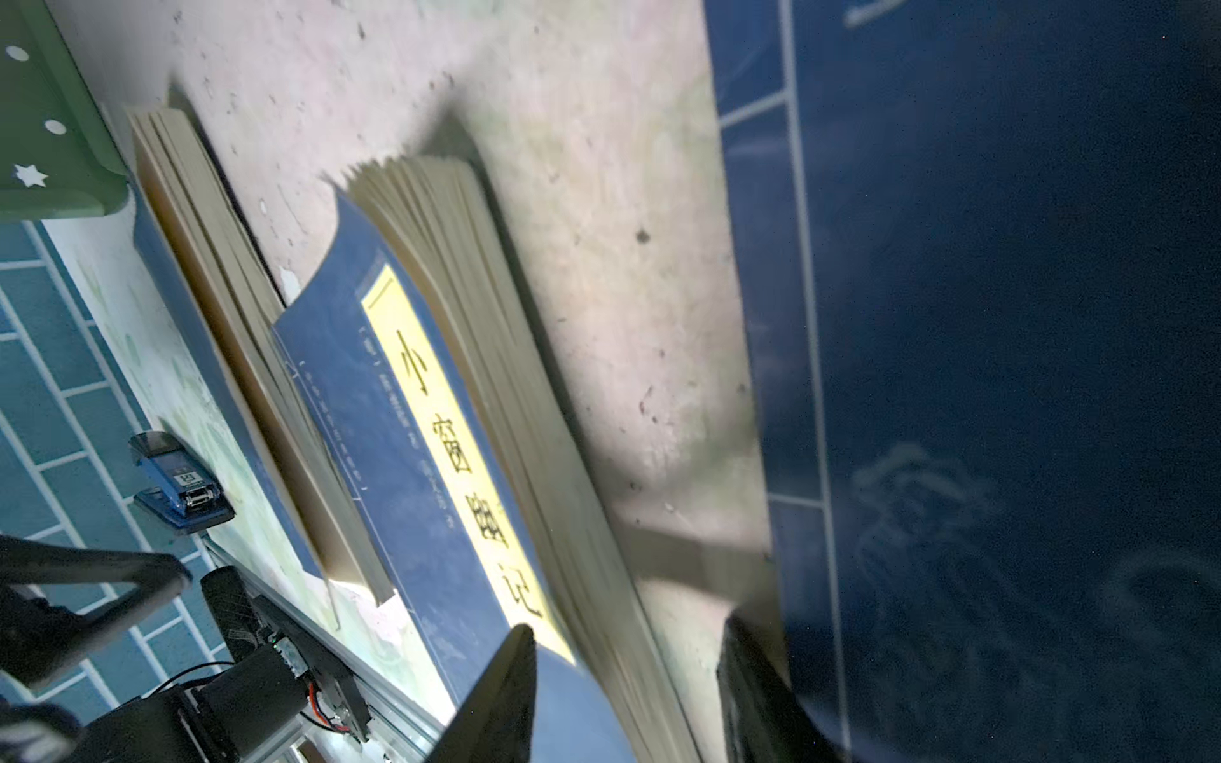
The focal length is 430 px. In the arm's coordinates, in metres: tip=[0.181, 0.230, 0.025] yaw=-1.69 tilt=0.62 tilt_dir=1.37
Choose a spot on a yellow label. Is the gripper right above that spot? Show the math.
Yellow label: pixel (396, 324)
Spot straight below the gripper: (632, 622)
Error right in the image ≈ -0.054 m
Error up in the image ≈ 0.060 m
Image right, in the arm's axes = (cos(yaw), sin(yaw)) = (cos(-1.69), sin(-1.69)) = (-0.119, -0.993)
Image up, in the arm's axes = (-sin(yaw), cos(yaw)) = (0.993, -0.119)
Move = error right × image right + error up × image up = -0.054 × (-0.119, -0.993) + 0.060 × (0.993, -0.119) = (0.066, 0.046) m
Target = tip + move = (0.181, 0.230) + (0.066, 0.046) = (0.247, 0.276) m
Distance to move = √(0.066² + 0.046²) = 0.080 m
Lined up (within 0.02 m)? 0.080 ≥ 0.02, so no
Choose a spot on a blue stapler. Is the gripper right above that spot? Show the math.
Blue stapler: pixel (184, 496)
Spot straight below the gripper: (632, 622)
Error right in the image ≈ -0.415 m
Error up in the image ≈ -0.124 m, ignoring height (the point only appears above the landing spot because of the viewpoint)
Image right, in the arm's axes = (cos(yaw), sin(yaw)) = (cos(-1.69), sin(-1.69)) = (-0.119, -0.993)
Image up, in the arm's axes = (-sin(yaw), cos(yaw)) = (0.993, -0.119)
Move = error right × image right + error up × image up = -0.415 × (-0.119, -0.993) + (-0.124) × (0.993, -0.119) = (-0.074, 0.427) m
Target = tip + move = (0.181, 0.230) + (-0.074, 0.427) = (0.107, 0.657) m
Distance to move = √((-0.074)² + 0.427²) = 0.433 m
Lined up (within 0.02 m)? 0.433 ≥ 0.02, so no
